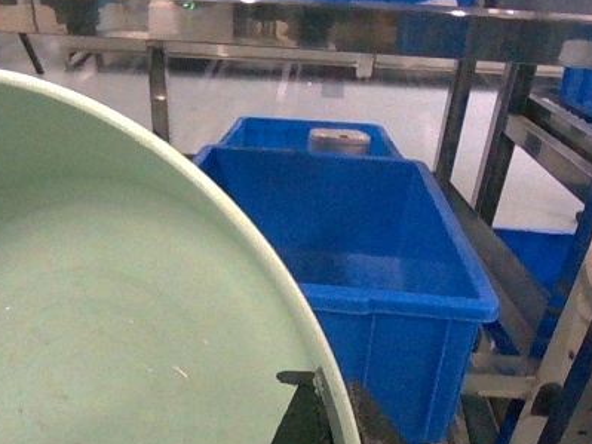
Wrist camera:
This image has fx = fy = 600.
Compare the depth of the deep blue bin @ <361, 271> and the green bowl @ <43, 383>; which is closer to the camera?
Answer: The green bowl.
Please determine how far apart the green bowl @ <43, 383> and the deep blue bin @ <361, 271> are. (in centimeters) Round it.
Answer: About 85cm.
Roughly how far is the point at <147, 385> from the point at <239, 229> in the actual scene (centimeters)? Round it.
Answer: About 5cm.
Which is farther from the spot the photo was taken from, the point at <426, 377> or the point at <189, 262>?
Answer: The point at <426, 377>.
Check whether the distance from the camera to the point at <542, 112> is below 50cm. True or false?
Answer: False.
